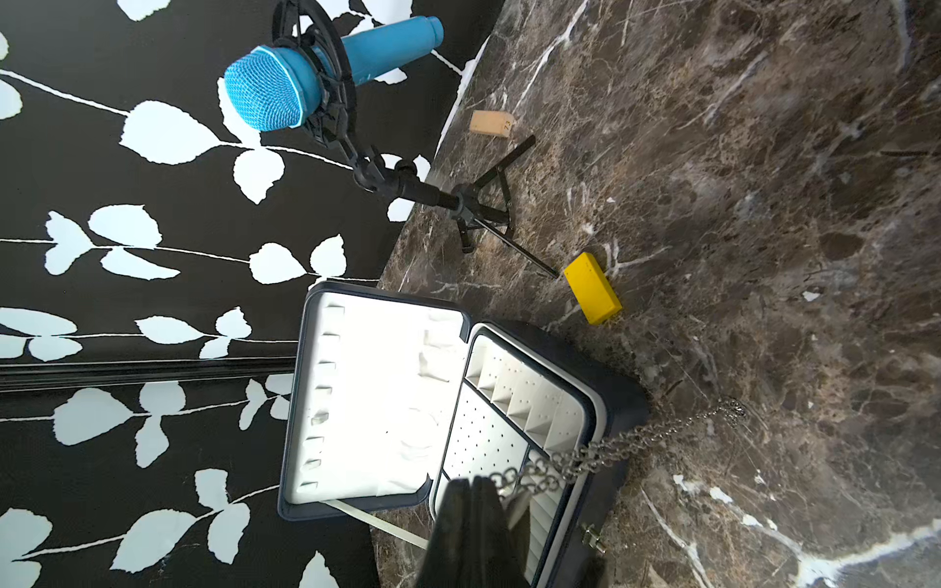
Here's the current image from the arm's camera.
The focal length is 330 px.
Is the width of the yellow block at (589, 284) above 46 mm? No.
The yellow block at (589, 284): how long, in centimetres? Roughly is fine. I'd say 6 cm.
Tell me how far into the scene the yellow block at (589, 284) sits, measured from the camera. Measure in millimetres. I'd estimate 307 mm.
